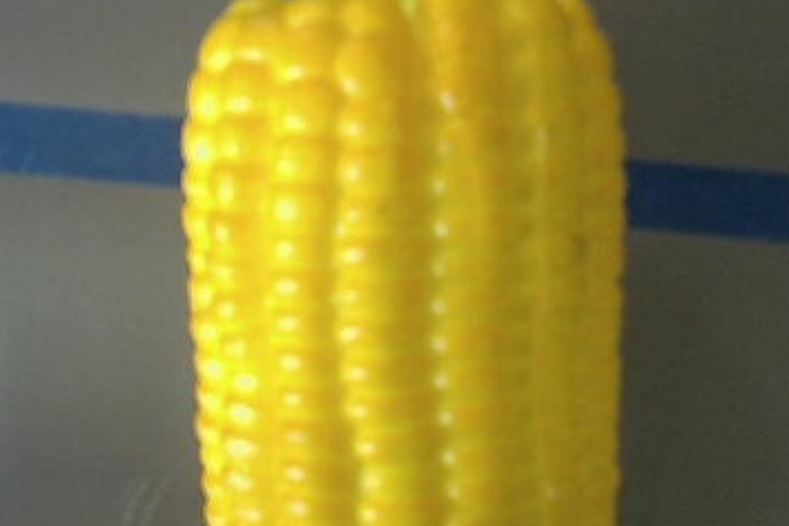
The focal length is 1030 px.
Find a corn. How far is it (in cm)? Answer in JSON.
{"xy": [402, 143], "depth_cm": 10.1}
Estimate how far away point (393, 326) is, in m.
0.10
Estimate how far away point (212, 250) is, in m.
0.11
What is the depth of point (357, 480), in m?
0.11
